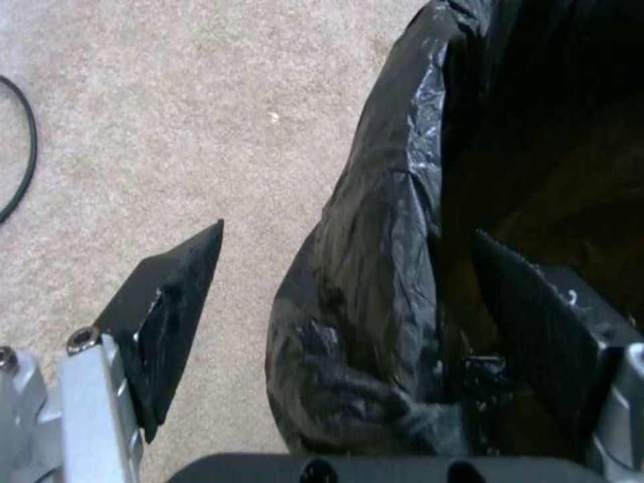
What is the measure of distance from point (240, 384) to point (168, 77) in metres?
0.33

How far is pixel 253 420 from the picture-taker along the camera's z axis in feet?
1.11

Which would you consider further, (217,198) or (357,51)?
(357,51)

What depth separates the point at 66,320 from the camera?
345 millimetres

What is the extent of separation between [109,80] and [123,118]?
52 millimetres

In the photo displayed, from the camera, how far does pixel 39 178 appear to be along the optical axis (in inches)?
15.17

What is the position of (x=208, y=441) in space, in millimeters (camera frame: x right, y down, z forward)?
(-114, 152, 329)

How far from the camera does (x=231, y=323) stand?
367mm

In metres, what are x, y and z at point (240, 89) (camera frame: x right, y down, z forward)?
(-0.115, -0.160, 0.460)

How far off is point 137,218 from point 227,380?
0.596 ft

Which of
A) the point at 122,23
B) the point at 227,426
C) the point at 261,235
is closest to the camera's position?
the point at 227,426

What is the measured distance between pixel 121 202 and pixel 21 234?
0.342 ft

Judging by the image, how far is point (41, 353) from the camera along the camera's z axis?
0.33 metres

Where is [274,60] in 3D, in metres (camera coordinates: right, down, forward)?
(-0.070, -0.200, 0.483)

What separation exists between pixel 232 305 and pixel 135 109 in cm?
24.2

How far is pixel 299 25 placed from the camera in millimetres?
508

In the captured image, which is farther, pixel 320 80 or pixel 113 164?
pixel 320 80

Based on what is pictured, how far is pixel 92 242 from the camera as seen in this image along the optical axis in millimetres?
373

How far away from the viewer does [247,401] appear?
0.34 meters

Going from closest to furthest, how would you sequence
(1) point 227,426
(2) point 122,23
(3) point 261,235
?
(1) point 227,426
(3) point 261,235
(2) point 122,23

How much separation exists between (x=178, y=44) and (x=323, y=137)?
235 millimetres

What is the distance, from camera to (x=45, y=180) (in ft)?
1.27

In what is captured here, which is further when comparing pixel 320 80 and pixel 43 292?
pixel 320 80
